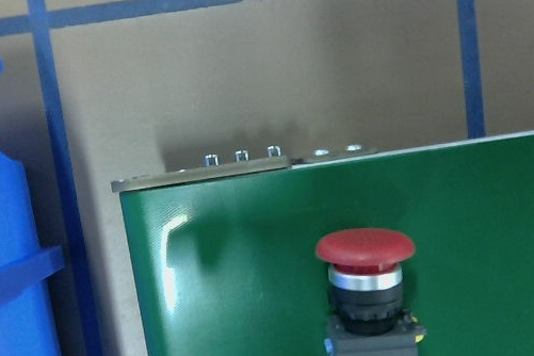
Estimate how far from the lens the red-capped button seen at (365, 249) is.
The depth is 21.0 centimetres.
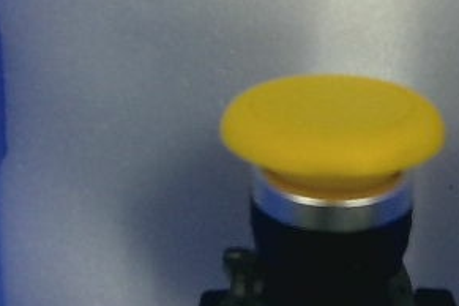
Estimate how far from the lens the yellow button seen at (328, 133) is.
The depth is 13.2 centimetres.
